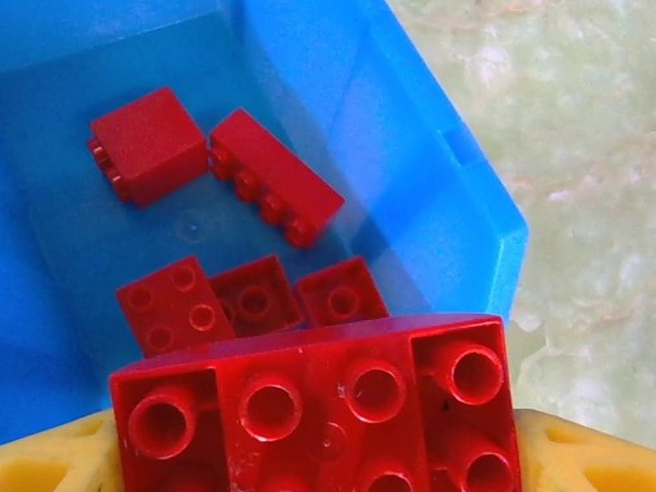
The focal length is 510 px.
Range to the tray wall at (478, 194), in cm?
14.6cm
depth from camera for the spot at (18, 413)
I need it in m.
0.124m
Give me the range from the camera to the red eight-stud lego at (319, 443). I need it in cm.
7.8cm
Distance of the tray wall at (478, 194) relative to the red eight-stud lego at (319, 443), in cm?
9.3cm
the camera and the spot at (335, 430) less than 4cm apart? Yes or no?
No
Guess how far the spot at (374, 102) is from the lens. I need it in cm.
17.4cm
